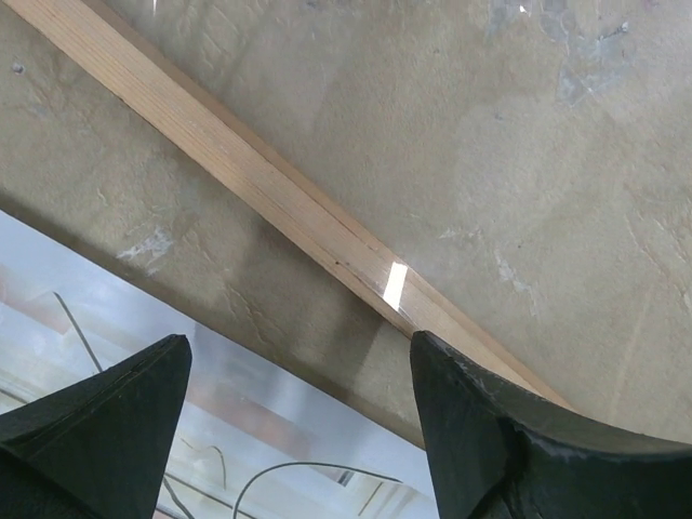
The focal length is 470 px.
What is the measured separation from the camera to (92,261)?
154 mm

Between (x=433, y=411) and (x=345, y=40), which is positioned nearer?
(x=433, y=411)

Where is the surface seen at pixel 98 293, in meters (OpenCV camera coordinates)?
(-0.084, 0.012, 0.154)

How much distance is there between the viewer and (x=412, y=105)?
16.6 centimetres

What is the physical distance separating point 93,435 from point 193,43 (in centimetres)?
12.6

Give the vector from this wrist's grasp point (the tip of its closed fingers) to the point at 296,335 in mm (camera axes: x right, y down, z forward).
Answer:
(-4, 1, 22)

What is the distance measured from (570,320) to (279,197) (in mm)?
122

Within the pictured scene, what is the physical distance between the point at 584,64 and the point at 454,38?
0.05 m

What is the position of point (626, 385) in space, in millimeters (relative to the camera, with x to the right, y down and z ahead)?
(114, 51, 192)

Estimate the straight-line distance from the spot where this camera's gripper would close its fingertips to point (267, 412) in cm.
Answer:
3.8

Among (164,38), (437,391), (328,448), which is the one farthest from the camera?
(328,448)

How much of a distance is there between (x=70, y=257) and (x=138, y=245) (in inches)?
0.87

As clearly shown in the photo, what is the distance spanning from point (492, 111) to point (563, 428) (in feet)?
0.41

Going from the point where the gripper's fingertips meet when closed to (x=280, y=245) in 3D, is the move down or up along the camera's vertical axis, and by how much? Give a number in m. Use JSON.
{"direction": "up", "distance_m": 0.031}

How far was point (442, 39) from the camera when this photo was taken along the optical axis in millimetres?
165

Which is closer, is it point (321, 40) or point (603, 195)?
point (321, 40)

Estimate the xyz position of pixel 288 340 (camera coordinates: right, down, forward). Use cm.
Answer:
(-2.1, 3.0, 17.0)

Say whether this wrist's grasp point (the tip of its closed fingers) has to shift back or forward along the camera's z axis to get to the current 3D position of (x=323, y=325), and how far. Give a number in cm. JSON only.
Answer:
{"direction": "forward", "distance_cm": 2.3}

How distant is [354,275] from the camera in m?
0.17

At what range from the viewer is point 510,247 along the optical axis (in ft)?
0.58

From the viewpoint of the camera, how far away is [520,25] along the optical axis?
0.553ft

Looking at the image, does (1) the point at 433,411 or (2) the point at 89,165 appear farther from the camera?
(2) the point at 89,165

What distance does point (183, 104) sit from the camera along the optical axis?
15.4cm

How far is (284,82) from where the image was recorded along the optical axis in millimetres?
159

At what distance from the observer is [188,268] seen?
0.16 metres

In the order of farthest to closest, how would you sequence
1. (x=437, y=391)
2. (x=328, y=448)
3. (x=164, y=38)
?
(x=328, y=448) > (x=164, y=38) > (x=437, y=391)

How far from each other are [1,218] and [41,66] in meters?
0.05
